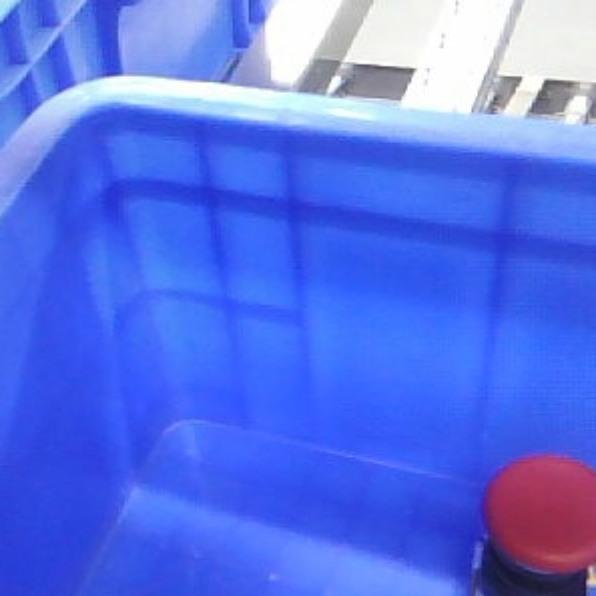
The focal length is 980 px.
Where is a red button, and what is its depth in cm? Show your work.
Pixel: (552, 514)
Edges: (551, 454), (551, 572)
Span in pixels = 572 - 454 = 118 px
True span: about 3.6 cm
Depth = focal length * true span / span in pixels = 980 * 3.6 / 118 = 29.9 cm
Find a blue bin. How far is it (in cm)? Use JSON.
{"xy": [177, 418], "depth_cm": 39.9}
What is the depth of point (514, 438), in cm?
33.6
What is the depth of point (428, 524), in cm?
35.9
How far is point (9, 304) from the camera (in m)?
0.282
